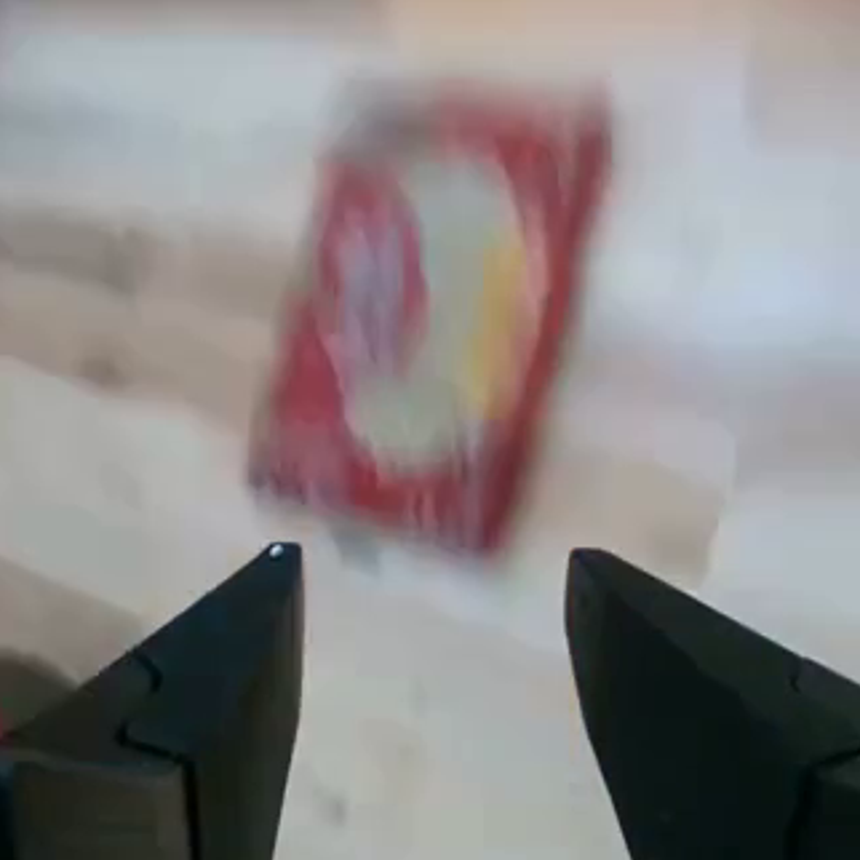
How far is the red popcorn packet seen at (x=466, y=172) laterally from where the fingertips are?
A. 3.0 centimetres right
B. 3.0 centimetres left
A. 3.0 centimetres right
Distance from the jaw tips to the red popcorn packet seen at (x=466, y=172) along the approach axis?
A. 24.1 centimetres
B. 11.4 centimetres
A. 24.1 centimetres
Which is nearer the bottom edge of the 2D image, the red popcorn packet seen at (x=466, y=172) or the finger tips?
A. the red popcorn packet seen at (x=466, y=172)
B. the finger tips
B. the finger tips
